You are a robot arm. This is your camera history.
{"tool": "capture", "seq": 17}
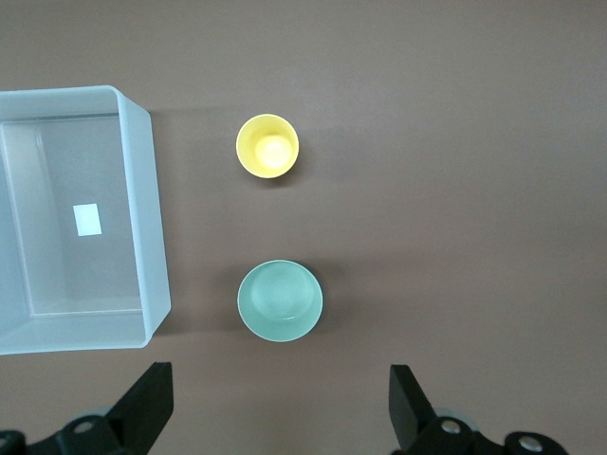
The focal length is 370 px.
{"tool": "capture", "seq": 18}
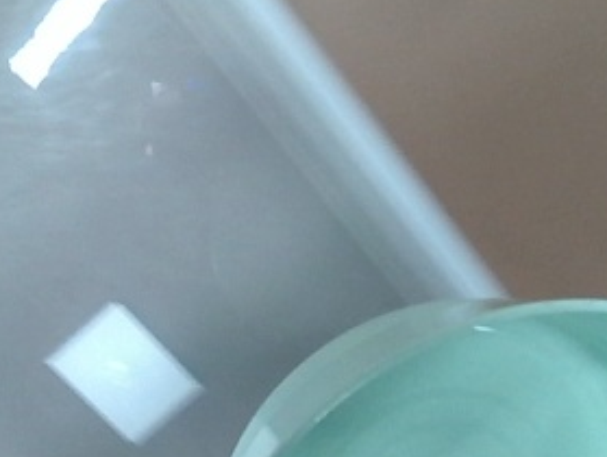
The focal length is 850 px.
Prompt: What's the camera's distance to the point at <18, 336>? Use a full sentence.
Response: The image puts the point at <18, 336> at a depth of 30.7 centimeters.

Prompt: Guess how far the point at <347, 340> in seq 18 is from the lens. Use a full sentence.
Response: Relative to the camera, the point at <347, 340> in seq 18 sits at a depth of 16.9 centimeters.

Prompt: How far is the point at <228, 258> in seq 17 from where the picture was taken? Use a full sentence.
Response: From where the picture was taken, the point at <228, 258> in seq 17 is about 55.6 centimeters away.

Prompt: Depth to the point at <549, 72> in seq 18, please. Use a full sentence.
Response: The distance between the camera and the point at <549, 72> in seq 18 comes out to 31.1 centimeters.

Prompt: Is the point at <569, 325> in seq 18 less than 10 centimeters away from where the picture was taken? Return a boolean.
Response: False

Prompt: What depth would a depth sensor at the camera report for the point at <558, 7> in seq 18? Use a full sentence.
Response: The image puts the point at <558, 7> in seq 18 at a depth of 30.7 centimeters.

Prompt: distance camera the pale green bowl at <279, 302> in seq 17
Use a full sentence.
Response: The distance between the lens and the pale green bowl at <279, 302> in seq 17 is 56.4 centimeters.

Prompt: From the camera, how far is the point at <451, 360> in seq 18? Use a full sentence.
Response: Along the camera's viewing axis, the point at <451, 360> in seq 18 is 18.4 centimeters out.

